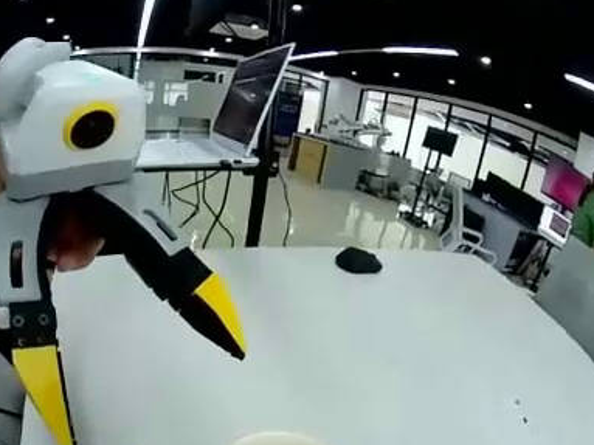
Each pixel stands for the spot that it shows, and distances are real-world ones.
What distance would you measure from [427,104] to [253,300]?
232.35 inches

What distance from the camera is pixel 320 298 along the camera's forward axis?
0.50 meters

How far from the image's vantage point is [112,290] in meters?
0.39

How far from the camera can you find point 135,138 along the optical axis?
0.16m

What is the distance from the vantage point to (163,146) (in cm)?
70.6

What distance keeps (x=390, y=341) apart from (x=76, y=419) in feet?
1.32

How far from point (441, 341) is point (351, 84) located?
6278 mm

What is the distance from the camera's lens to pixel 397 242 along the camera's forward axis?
3591 millimetres

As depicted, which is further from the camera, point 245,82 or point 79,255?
point 245,82

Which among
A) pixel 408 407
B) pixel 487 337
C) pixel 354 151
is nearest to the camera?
pixel 408 407

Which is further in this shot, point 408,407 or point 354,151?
point 354,151

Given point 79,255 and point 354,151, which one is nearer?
point 79,255

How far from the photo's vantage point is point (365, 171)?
17.414ft

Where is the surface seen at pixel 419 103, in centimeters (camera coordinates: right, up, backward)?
(227.5, 223.4, -541.2)

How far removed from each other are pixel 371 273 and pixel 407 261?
0.597ft

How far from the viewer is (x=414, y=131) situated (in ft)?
18.07

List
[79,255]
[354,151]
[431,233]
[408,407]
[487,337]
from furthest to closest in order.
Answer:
[354,151], [431,233], [487,337], [408,407], [79,255]

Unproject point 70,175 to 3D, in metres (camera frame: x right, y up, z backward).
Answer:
(-0.112, 0.031, -0.139)

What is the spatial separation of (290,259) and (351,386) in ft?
1.01

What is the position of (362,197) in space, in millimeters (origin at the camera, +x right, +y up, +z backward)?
(1057, 427, -5263)

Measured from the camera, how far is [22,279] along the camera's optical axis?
10.7cm

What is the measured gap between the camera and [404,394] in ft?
1.12

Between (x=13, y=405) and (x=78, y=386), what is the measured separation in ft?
0.24
